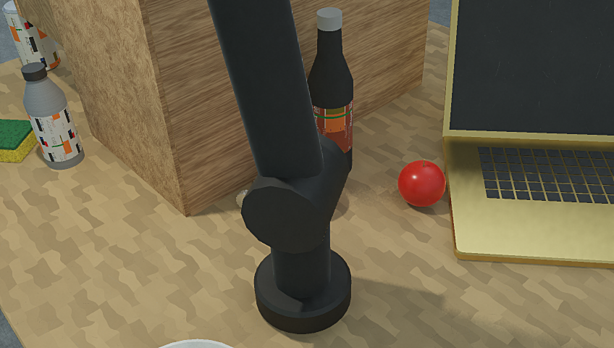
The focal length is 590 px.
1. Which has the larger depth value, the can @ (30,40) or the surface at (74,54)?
The can @ (30,40).
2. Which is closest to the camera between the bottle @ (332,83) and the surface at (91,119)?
The bottle @ (332,83).
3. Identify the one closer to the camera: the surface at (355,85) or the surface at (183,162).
The surface at (183,162).
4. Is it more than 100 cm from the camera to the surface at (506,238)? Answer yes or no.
No.
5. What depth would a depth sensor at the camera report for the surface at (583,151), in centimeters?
82.9 cm.
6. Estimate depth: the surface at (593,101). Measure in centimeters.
83.5 cm.
